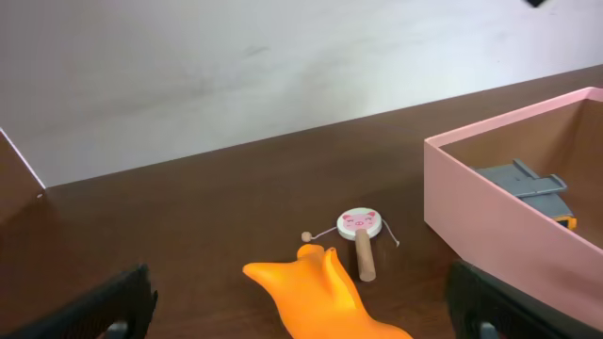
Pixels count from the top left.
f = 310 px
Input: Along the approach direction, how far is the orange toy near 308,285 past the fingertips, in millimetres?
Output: roughly 93 millimetres
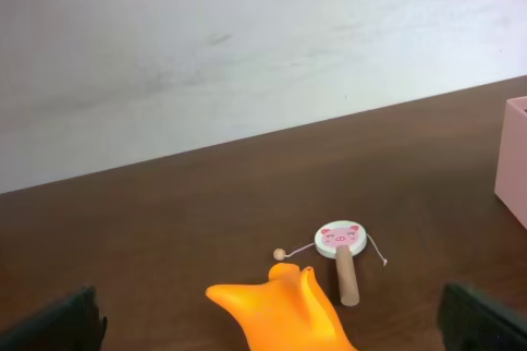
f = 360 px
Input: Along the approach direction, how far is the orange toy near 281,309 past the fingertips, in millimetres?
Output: roughly 95 millimetres
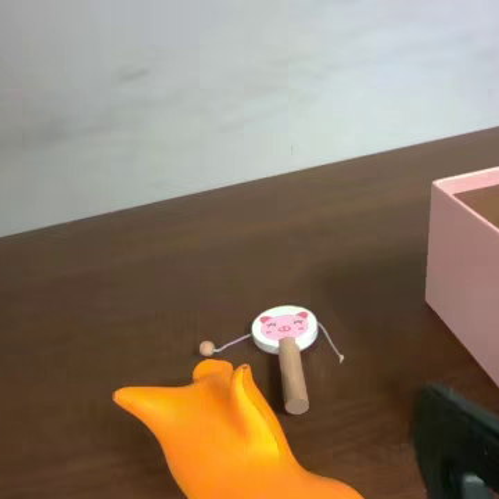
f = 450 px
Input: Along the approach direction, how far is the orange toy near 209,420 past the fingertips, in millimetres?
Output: roughly 93 millimetres
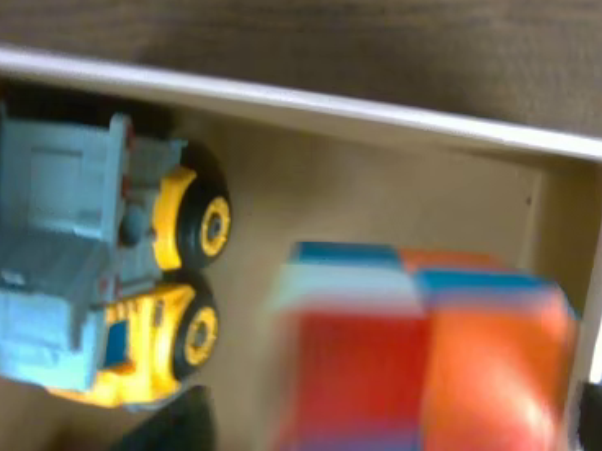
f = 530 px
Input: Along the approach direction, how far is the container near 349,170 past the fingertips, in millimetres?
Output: roughly 127 millimetres
